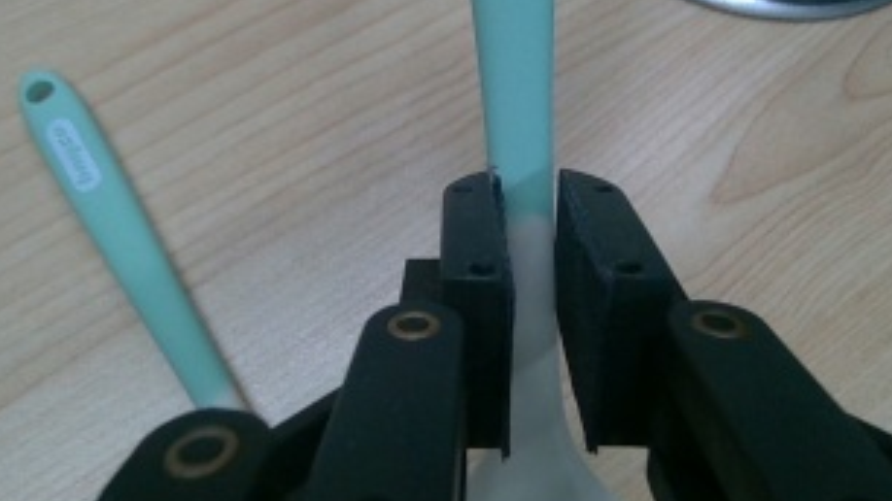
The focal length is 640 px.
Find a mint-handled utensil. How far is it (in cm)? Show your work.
Location: (80, 158)
Edge pixels: (105, 258), (154, 232)
Apparent size = sqrt((154 - 105)^2 + (258 - 232)^2) = 55 px
Actual size ≈ 1.3 cm
Depth = focal length * actual size / apparent size = 640 * 1.3 / 55 = 15.1 cm
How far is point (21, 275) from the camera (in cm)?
16.1
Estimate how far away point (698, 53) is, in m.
0.191
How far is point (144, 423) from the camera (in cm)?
14.9
